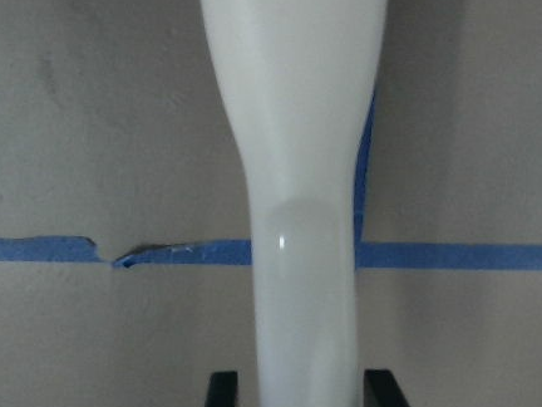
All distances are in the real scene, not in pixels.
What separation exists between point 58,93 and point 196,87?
4.1 centimetres

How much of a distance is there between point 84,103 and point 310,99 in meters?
0.086

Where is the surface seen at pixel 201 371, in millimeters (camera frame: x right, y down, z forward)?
(-26, 62, 216)

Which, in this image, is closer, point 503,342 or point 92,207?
point 92,207

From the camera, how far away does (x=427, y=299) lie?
0.670 feet

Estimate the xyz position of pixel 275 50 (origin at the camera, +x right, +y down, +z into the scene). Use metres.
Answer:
(0.001, -0.030, 0.115)

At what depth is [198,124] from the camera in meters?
0.177

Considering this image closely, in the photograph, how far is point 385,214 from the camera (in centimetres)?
19.0

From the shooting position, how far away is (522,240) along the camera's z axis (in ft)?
0.641

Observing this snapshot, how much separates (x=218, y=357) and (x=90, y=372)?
0.048 m

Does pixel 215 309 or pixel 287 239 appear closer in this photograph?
pixel 287 239

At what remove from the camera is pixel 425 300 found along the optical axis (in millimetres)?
204

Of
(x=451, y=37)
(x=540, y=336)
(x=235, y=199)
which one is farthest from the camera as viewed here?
(x=540, y=336)

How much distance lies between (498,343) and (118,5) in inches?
6.76

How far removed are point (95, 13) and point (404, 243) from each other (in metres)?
0.119

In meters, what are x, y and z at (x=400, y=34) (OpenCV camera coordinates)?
(0.037, -0.048, 0.165)

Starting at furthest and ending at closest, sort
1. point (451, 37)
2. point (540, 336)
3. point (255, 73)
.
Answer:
point (540, 336) > point (451, 37) > point (255, 73)

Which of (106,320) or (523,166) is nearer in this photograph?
(523,166)

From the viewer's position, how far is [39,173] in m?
0.182

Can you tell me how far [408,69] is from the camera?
0.170 metres

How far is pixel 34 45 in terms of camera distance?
0.166 m

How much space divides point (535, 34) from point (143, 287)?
0.146m

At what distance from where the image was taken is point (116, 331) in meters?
0.208
